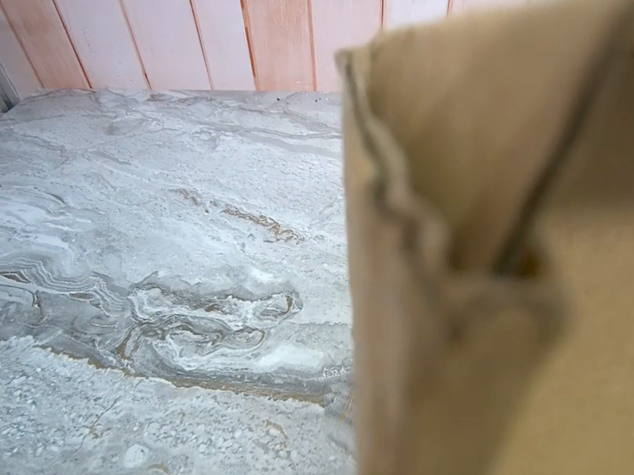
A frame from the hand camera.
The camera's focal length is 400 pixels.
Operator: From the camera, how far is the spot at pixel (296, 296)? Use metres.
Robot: 0.248
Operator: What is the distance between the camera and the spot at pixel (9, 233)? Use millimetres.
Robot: 317
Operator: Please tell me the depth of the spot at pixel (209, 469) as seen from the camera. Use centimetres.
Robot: 17.7
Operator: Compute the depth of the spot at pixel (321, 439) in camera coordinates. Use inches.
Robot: 7.1
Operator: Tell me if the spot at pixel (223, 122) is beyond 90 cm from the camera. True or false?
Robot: false
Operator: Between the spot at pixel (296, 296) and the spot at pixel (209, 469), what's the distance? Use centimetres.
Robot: 10.1
